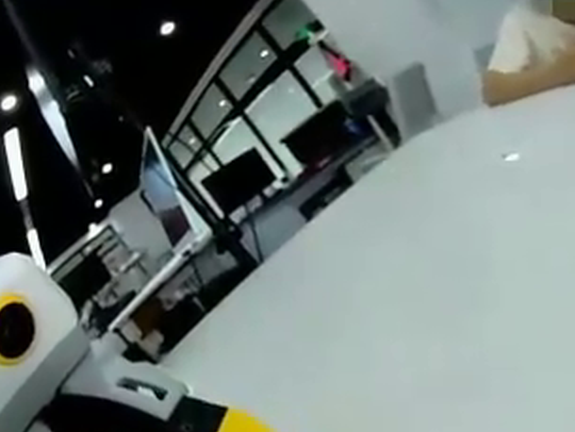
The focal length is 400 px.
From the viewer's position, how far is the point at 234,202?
2.616 metres

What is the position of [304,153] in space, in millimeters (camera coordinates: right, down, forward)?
(128, -501, 3174)

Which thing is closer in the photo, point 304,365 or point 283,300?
point 304,365

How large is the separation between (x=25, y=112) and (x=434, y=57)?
8.895ft

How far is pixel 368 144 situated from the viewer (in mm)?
2353

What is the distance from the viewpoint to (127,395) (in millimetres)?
149

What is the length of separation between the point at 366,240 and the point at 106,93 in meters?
0.671

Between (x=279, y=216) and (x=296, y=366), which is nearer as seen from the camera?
(x=296, y=366)

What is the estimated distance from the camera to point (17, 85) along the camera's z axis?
2.141 meters

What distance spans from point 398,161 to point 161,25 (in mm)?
2945

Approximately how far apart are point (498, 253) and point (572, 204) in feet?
0.238

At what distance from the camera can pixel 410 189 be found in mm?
546

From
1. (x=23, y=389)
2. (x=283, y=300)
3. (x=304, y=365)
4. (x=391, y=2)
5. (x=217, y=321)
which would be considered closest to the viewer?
(x=23, y=389)

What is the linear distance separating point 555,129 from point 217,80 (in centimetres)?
403.4

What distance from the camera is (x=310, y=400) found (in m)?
0.227

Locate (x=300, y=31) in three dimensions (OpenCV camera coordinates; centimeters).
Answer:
(7.7, -163.5, 323.6)

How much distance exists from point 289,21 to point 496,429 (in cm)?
361.2

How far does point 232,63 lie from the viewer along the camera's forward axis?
3.843 m

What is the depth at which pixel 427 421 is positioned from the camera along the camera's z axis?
0.152m

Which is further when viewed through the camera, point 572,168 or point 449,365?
point 572,168

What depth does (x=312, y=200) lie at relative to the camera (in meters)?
2.154

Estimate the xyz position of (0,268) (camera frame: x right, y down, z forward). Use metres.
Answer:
(-0.114, 0.013, 0.128)

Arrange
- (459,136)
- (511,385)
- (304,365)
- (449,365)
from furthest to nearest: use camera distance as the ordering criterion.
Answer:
(459,136) → (304,365) → (449,365) → (511,385)
